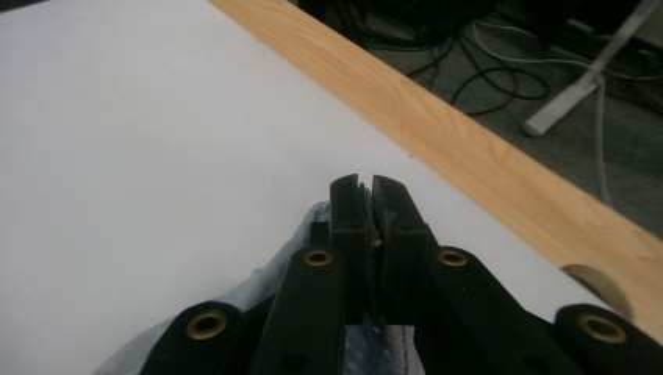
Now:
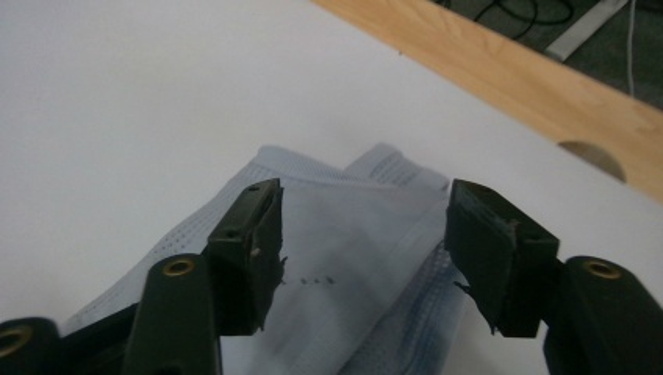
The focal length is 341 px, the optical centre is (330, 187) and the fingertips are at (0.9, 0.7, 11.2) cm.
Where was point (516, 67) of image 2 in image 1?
[522, 177]
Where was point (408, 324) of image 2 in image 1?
out of view
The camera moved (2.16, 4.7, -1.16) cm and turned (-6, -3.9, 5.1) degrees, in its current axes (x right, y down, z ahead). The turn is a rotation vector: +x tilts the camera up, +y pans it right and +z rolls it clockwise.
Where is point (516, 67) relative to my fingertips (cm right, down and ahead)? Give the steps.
Same point in image 1: (522, 177)
Lens distortion: small
Corrected for the turn = (522, 177) rotated by (6, 3.9, -5.1) degrees = (553, 121)
Shift in y = 121 - 67 = 54 px
Pixels from centre = 121 - 187 = -66 px
Depth = (focal length * move down - pixels from centre * move ahead) / shift = (341 * 4.7 - (-66) * (-1.16)) / 54 = (1602.7 - 76.56) / 54 = 1526.14 / 54 = 28.3 cm
Right of the camera ≈ 15.6 cm
Down from the camera ≈ -10.0 cm
Offset = (right, down, depth) - fingertips = (15.6, -10.0, 28.3) - (0.9, 0.7, 11.2) = (14.7, -10.7, 17.1) cm
Is that point where the fingertips would close? no
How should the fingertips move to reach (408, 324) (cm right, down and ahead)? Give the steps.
Same point in image 1: out of view, so can't triangulate
Estimated depth ≈ 16.0 cm
Right of the camera = (x - centre x) * depth / focal length = (408 - 330) * 16.0 / 341 = 3.7 cm
Down from the camera = (y - centre y) * depth / focal length = (324 - 187) * 16.0 / 341 = 6.4 cm
Offset = (right, down, depth) - fingertips = (3.7, 6.4, 16.0) - (0.9, 0.7, 11.2) = (2.8, 5.7, 4.8) cm
Is that point where the fingertips would close? no
